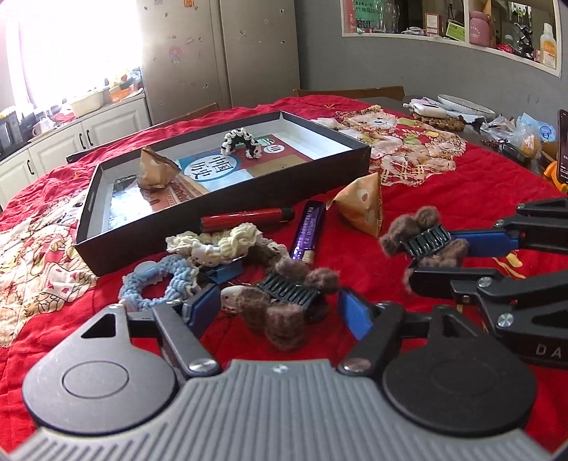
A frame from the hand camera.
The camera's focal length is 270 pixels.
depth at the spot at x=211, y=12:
101.2 cm
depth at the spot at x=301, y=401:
4.8 cm
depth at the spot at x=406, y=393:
4.6 cm
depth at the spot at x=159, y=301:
15.8 cm
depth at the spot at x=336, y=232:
22.9 cm
